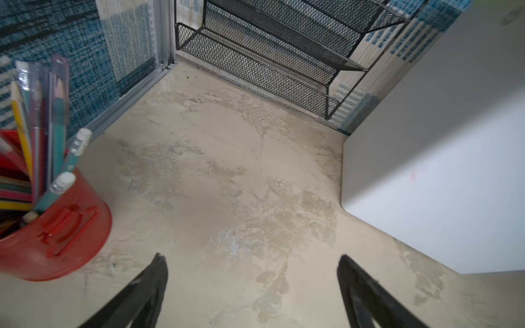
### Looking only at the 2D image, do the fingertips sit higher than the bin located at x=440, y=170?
Nope.

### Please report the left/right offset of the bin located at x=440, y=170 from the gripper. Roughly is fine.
Best guess: 23 cm to the right.

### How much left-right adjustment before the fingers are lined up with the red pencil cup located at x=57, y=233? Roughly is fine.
Maybe 15 cm to the left.

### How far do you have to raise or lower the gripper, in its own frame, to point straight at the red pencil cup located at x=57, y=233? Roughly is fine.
Go 2 cm down.

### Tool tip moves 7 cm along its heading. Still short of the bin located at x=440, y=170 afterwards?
Yep

